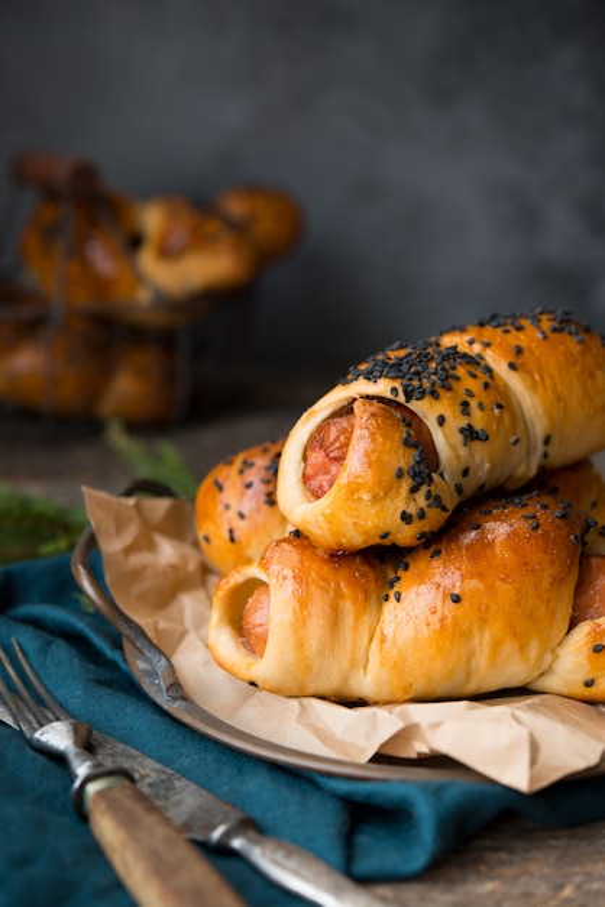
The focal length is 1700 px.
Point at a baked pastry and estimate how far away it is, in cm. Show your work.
Position in the image: (239, 507)
Edges: (217, 573), (262, 444)
Apparent size = √((262 - 217)² + (573 - 444)²) = 137 px
Actual size ≈ 3.9 cm
Depth = focal length · actual size / apparent size = 1700 · 3.9 / 137 = 48.4 cm
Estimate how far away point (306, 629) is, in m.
0.42
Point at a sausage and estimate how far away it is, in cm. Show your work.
Position in the image: (339, 444)
Edges: (304, 462), (426, 426)
Apparent size = √((426 - 304)² + (462 - 426)²) = 127 px
Actual size ≈ 3.2 cm
Depth = focal length · actual size / apparent size = 1700 · 3.2 / 127 = 42.8 cm
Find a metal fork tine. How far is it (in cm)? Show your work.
Position in the image: (39, 684)
Edges: (12, 639), (65, 719)
Apparent size = √((65 - 12)² + (719 - 639)²) = 96 px
Actual size ≈ 2.5 cm
Depth = focal length · actual size / apparent size = 1700 · 2.5 / 96 = 44.3 cm
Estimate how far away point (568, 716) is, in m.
0.41
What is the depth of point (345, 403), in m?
0.44
